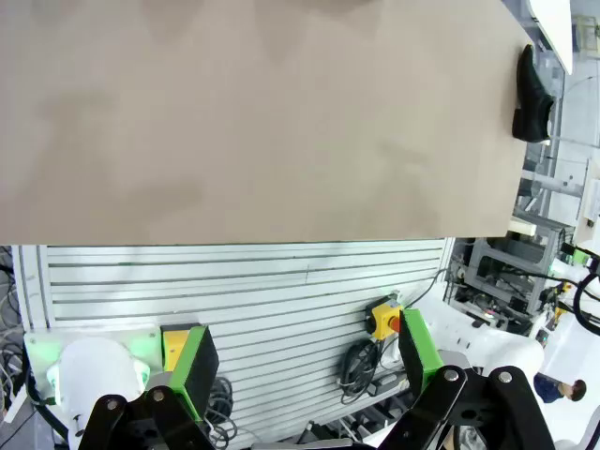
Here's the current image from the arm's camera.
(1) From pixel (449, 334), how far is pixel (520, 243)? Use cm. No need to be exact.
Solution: ~175 centimetres
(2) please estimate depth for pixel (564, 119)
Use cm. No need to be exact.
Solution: ~281 centimetres
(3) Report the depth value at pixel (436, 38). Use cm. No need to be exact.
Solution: ~50 centimetres
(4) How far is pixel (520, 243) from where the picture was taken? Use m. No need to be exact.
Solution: ~2.06 metres
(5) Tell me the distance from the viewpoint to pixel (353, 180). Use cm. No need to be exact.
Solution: ~49 centimetres
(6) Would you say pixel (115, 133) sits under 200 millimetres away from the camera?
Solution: no
